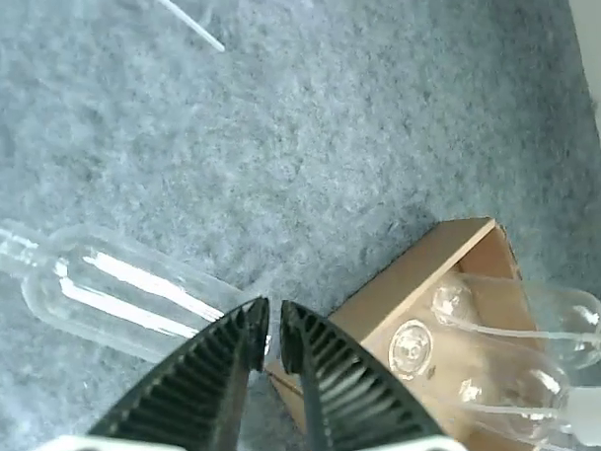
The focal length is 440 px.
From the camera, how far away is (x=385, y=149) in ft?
0.892

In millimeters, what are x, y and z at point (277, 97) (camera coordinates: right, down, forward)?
(-12, -68, 236)

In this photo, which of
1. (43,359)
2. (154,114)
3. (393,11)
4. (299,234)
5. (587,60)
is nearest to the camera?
(43,359)

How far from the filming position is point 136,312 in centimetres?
20.2

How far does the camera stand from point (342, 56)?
0.256 meters

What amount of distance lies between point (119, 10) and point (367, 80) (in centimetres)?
13.7

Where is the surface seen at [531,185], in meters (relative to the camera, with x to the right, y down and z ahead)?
(0.178, -0.031, 0.343)

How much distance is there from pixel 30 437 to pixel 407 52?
11.06 inches

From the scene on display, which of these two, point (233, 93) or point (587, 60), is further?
point (587, 60)

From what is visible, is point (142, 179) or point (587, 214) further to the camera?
point (587, 214)

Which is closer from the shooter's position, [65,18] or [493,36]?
[65,18]

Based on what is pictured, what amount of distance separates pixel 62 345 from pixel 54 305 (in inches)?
0.68

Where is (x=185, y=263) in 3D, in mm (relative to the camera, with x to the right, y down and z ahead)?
(-55, 18, 212)

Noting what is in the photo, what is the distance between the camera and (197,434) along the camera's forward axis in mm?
81

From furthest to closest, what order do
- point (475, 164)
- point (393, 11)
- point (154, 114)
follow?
point (475, 164) → point (393, 11) → point (154, 114)

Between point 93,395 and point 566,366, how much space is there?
22.0cm

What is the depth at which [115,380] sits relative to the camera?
0.648 feet

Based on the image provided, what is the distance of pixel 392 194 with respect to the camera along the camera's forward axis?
27.5 centimetres

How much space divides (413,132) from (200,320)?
173 millimetres

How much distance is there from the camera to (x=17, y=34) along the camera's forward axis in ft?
0.589

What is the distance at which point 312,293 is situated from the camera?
9.72 inches

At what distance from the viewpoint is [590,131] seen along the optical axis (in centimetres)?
38.2

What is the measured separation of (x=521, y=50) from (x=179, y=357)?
34.5 centimetres
